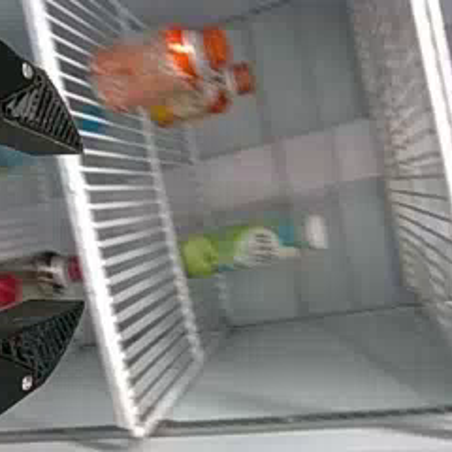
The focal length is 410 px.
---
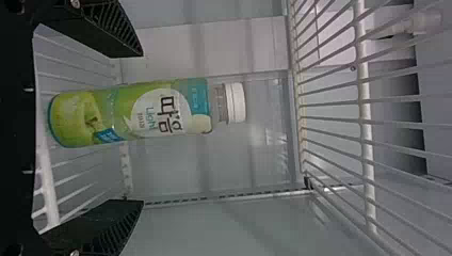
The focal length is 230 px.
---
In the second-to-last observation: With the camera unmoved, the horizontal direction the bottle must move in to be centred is right.
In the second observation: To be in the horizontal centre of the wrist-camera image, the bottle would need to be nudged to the right.
